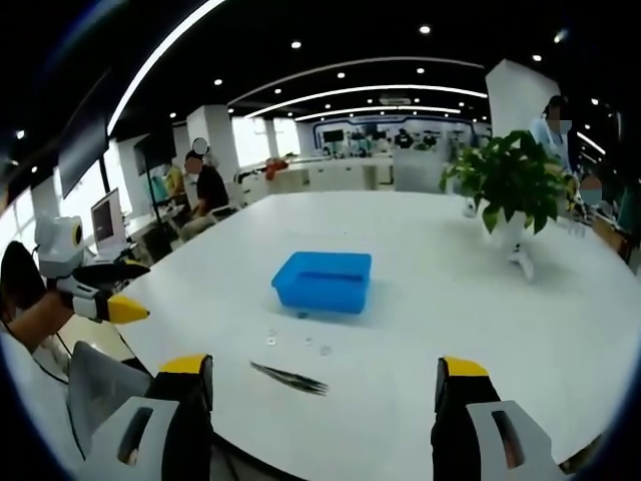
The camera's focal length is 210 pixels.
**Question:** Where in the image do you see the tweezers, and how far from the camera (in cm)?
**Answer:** (288, 377), 25.6 centimeters

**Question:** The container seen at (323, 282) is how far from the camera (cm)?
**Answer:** About 43.7 centimeters

